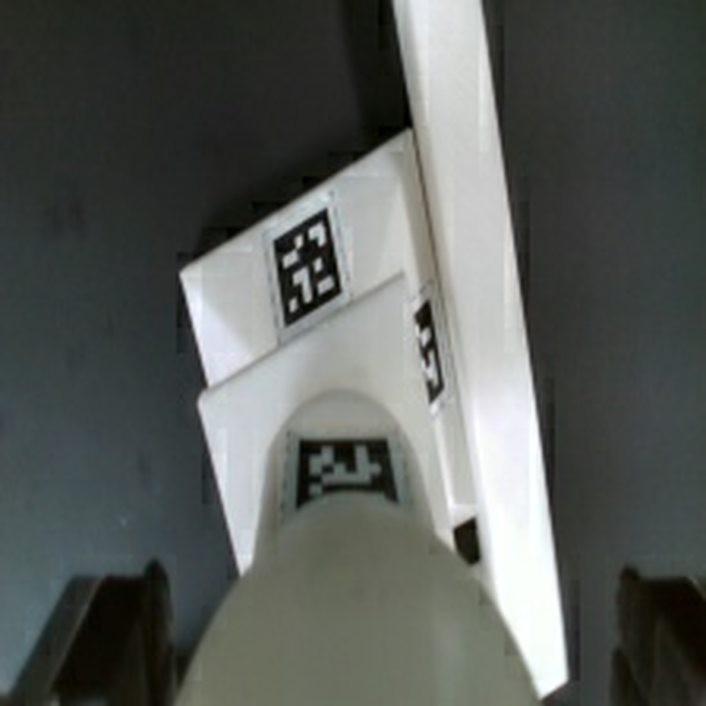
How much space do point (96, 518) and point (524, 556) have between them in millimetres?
160

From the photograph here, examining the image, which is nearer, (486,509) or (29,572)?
(486,509)

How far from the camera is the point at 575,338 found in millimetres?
192

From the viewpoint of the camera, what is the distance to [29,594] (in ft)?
0.645

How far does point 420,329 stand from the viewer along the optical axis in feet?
0.568

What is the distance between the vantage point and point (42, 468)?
190 millimetres

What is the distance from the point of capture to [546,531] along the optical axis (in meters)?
0.167

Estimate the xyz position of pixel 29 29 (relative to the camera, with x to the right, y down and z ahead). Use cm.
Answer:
(-11.2, -6.1, 16.9)

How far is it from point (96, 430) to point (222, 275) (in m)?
0.063

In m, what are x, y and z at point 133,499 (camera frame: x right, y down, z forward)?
(-0.087, 0.033, 0.193)

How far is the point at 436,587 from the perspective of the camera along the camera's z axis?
75 mm

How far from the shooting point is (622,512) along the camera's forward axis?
20.2 centimetres

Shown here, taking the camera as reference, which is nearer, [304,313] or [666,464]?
[304,313]

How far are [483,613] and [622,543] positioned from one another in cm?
15.9

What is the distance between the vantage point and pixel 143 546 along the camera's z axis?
7.71 inches

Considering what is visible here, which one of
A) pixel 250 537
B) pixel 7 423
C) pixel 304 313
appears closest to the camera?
pixel 250 537

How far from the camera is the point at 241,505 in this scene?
12.9 cm

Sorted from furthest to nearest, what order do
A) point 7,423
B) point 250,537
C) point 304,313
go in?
point 7,423
point 304,313
point 250,537

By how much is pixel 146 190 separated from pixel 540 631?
0.163 meters

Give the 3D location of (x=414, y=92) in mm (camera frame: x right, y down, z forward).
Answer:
(18, -45, 156)

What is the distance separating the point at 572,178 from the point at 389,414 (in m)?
0.102

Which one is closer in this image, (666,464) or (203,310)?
(203,310)
